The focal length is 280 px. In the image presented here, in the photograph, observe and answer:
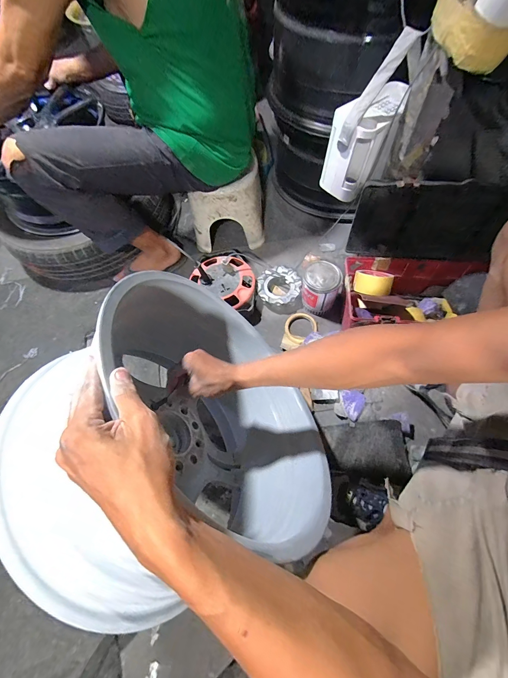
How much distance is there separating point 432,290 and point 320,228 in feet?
1.365

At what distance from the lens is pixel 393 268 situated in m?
0.720

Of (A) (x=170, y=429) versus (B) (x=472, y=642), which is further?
(A) (x=170, y=429)

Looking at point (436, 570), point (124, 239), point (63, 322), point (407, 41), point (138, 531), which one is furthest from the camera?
point (63, 322)

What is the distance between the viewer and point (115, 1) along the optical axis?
46.2 cm

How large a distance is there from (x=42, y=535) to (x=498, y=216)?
946 mm

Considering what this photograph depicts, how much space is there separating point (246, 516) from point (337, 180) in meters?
0.678

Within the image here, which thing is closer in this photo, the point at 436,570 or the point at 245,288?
the point at 436,570

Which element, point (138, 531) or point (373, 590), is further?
point (373, 590)

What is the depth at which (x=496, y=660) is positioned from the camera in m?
0.273

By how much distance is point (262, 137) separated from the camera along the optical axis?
1027 mm

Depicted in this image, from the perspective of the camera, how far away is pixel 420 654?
0.897ft

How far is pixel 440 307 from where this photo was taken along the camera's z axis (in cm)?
76.5

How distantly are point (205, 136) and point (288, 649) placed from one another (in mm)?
789

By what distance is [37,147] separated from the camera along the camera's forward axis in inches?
20.99

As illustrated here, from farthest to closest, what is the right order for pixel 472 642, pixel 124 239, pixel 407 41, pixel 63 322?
1. pixel 63 322
2. pixel 124 239
3. pixel 407 41
4. pixel 472 642

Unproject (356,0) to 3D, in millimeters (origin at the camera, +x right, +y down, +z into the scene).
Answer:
(196, -645, 485)

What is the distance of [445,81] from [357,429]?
0.681 meters

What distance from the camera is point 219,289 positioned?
794 millimetres

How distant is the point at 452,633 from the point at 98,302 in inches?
40.95

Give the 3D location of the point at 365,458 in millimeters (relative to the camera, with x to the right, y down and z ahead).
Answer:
(259, 272, 650)

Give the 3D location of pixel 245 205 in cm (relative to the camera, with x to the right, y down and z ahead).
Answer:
(-2.5, -39.9, 80.3)

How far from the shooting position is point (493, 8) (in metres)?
0.305
